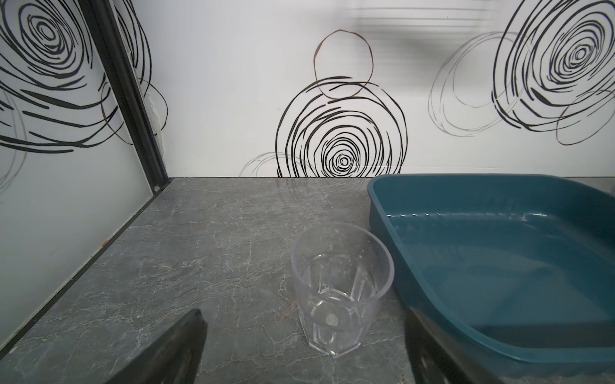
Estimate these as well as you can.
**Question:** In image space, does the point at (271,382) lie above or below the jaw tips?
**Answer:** Below.

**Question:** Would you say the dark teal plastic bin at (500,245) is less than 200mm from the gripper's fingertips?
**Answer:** No.

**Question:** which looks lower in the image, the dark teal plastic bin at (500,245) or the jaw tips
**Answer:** The jaw tips.

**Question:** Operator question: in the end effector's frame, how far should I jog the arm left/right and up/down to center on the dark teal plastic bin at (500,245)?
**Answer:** Right by 285mm / down by 110mm.

